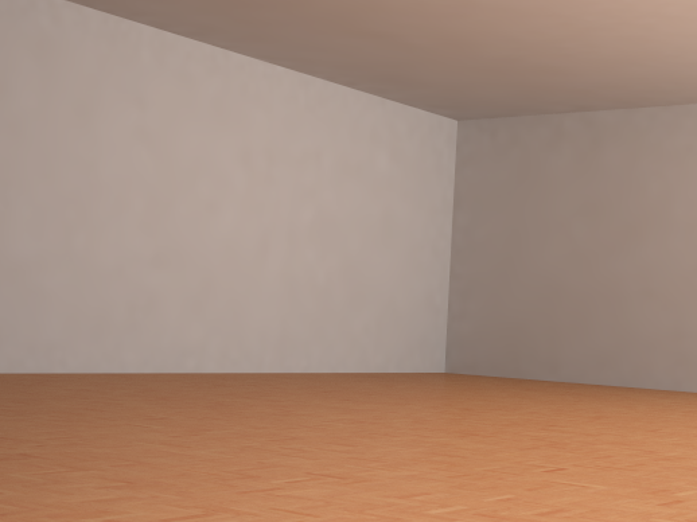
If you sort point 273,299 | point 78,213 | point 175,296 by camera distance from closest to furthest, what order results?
1. point 78,213
2. point 175,296
3. point 273,299

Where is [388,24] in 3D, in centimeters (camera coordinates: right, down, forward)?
(44, -260, 1319)

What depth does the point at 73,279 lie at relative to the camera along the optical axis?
516 inches

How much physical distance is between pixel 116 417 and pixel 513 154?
11440 millimetres

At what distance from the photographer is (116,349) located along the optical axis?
1358 cm

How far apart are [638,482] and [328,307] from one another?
1090cm

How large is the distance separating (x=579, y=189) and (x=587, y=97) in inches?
62.1

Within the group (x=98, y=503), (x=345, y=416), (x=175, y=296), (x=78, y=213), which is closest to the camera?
(x=98, y=503)

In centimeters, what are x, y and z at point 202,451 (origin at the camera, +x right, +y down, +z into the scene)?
(-75, 99, 619)

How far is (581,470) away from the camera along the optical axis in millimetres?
6157

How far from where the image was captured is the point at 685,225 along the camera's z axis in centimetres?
1643

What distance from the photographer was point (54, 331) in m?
12.9

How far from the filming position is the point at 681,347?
16.3 meters

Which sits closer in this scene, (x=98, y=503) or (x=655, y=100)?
(x=98, y=503)

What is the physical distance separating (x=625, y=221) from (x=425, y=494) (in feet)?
41.5

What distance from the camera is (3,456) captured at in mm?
5588

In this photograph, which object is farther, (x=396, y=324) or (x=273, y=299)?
(x=396, y=324)

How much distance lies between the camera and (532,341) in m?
17.8

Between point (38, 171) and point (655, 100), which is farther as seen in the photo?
point (655, 100)

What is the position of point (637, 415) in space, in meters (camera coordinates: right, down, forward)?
(2.64, 1.41, 10.79)

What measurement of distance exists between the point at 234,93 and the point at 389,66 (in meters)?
2.00

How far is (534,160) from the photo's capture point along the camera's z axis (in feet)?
59.1

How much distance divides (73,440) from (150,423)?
125 cm
